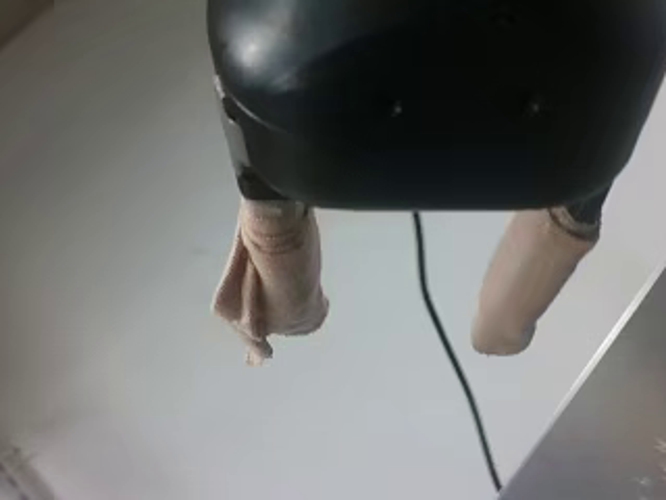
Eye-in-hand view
<question>Judge whether pixel (115,38) lies more than 100 cm away from the camera.</question>
<answer>yes</answer>
<question>Which of pixel (361,442) or pixel (26,444) is the shorter distance from the camera?</question>
<answer>pixel (361,442)</answer>
<question>What depth does the camera see pixel (175,451) at, in cm?</question>
<answer>116</answer>
<question>Tell me how far into the scene pixel (17,265) sits, measured from the camera. Use cm.</question>
<answer>151</answer>
<question>What's the camera depth reading for pixel (100,465), in cm?</question>
<answer>119</answer>
<question>i need the depth for pixel (32,382)
Use cm.</question>
<answer>133</answer>
